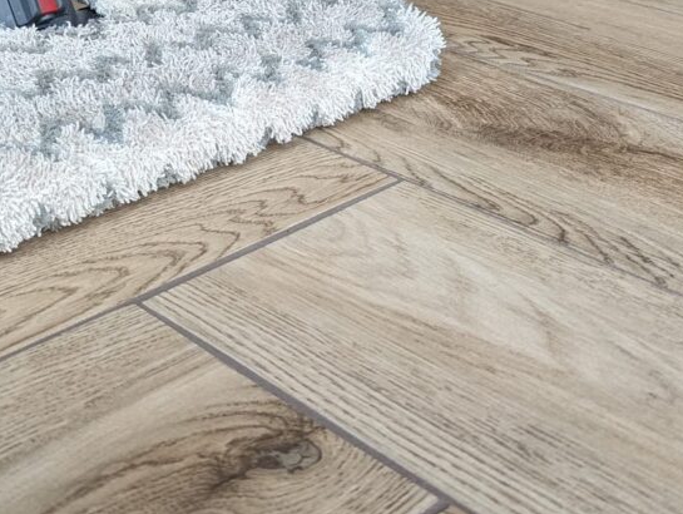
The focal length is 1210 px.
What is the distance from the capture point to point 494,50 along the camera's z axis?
695mm

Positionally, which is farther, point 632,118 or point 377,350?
point 632,118

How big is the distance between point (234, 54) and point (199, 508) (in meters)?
0.31

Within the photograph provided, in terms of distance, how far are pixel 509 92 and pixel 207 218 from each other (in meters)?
0.21

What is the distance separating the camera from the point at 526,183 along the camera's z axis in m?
0.55

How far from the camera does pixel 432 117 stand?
0.61 m

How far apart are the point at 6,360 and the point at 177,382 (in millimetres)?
61

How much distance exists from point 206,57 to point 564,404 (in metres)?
0.29

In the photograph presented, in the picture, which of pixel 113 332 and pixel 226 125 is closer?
pixel 113 332

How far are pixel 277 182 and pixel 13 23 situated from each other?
0.20 meters

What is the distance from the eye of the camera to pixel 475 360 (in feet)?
1.38

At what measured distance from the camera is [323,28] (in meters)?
0.65

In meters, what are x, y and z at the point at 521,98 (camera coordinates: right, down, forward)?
(0.09, -0.08, 0.63)

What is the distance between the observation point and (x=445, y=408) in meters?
0.40

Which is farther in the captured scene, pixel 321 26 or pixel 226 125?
pixel 321 26

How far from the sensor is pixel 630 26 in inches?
29.0

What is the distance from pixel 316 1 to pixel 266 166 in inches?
6.6

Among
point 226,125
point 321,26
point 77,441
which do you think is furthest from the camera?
point 321,26

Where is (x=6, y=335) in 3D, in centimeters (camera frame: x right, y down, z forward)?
(-12, 3, 43)

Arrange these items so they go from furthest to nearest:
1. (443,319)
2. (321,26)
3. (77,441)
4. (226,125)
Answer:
1. (321,26)
2. (226,125)
3. (443,319)
4. (77,441)

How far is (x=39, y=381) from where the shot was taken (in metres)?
0.40

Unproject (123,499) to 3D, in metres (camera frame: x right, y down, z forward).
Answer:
(-0.06, 0.07, 0.36)

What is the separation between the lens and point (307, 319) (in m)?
0.44
